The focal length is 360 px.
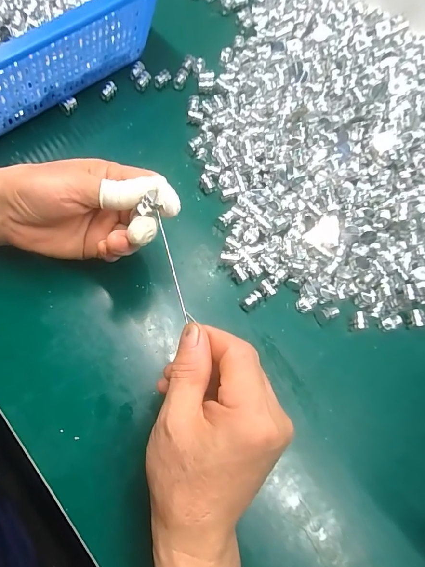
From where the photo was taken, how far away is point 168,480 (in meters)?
0.183

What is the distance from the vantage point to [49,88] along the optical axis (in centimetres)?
35.4

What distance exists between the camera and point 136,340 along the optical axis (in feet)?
0.976

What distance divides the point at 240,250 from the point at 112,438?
199 mm

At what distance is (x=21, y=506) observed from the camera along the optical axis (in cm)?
38.9

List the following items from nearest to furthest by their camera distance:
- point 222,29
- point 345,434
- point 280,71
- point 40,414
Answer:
point 40,414 < point 345,434 < point 280,71 < point 222,29

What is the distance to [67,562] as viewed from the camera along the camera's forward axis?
375mm

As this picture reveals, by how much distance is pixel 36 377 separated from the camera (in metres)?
0.269

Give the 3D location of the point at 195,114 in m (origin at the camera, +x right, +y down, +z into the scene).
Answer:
(-0.025, -0.172, 0.399)

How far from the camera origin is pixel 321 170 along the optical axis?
1.187 ft

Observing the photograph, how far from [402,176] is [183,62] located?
0.842 feet

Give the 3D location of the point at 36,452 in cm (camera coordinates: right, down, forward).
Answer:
(-13.8, 13.3, 24.4)

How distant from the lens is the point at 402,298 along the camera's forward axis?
34.4 centimetres

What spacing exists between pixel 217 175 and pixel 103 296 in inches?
6.50

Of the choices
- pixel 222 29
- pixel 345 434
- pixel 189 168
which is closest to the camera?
pixel 345 434

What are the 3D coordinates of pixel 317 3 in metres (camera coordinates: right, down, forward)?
(0.103, -0.295, 0.451)

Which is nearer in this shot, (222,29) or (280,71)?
(280,71)

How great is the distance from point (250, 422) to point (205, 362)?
4.6cm

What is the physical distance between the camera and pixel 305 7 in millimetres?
453

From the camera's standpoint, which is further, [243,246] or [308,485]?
[243,246]

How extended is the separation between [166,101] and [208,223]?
0.161 metres

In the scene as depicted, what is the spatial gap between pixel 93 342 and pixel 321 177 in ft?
0.830
